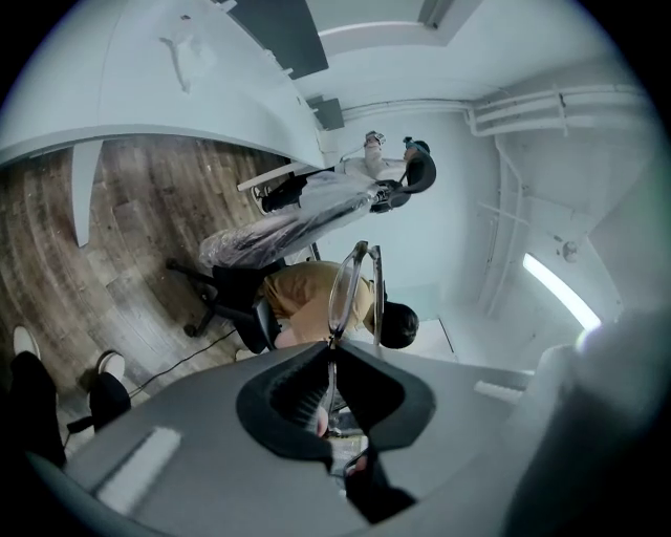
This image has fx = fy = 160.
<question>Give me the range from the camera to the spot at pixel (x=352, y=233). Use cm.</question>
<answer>260.2 centimetres.</answer>
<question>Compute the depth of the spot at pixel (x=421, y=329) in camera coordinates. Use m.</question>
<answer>3.080 metres.</answer>
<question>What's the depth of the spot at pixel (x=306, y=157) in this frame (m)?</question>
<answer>0.793 metres.</answer>
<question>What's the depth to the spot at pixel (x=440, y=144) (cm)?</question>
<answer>169.2 centimetres.</answer>
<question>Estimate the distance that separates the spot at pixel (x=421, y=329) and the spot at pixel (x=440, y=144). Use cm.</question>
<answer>347.9 centimetres.</answer>
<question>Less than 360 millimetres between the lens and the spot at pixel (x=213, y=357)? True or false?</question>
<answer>False.</answer>
